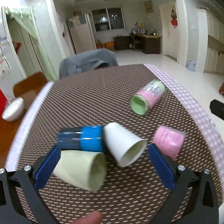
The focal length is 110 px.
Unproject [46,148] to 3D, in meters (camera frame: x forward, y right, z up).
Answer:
(0.267, -0.201, -0.112)

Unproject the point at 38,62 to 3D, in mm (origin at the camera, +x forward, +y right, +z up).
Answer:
(1632, -1500, 1046)

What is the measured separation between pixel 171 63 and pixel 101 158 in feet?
10.83

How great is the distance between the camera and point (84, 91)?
46.7 centimetres

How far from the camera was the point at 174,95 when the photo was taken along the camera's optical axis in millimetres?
379

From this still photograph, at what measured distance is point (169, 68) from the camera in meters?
2.31

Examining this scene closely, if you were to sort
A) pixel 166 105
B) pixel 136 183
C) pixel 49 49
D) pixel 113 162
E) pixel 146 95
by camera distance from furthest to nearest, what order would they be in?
pixel 49 49
pixel 166 105
pixel 146 95
pixel 113 162
pixel 136 183

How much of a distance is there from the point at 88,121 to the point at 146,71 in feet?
1.41

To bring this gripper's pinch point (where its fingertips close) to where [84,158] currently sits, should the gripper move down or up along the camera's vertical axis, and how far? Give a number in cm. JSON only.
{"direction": "down", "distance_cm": 4.0}

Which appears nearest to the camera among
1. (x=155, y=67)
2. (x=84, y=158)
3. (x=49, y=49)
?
(x=84, y=158)

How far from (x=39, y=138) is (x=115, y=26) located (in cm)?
510.6

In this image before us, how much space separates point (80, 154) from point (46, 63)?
2.30m

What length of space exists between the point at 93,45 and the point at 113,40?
147.9 cm

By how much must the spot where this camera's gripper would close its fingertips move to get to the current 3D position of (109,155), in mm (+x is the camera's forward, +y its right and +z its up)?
(115, 5, -66)

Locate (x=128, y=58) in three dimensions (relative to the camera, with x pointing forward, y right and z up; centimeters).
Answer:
(299.7, 53.6, 166.7)

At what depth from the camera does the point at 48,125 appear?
33.9cm

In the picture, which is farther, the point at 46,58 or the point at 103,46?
the point at 103,46

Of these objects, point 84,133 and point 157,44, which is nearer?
point 84,133

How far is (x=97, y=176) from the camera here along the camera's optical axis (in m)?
0.20

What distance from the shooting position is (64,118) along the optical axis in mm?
356

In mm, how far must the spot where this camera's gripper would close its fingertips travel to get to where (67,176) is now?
109

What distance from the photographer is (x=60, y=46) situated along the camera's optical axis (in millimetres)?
1662

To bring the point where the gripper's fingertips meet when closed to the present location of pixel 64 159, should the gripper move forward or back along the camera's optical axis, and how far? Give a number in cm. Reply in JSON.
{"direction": "forward", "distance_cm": 3.9}

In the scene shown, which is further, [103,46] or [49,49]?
[103,46]

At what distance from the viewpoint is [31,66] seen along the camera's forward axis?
1581mm

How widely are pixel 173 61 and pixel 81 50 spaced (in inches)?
119.60

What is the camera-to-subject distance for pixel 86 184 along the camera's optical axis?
0.486 feet
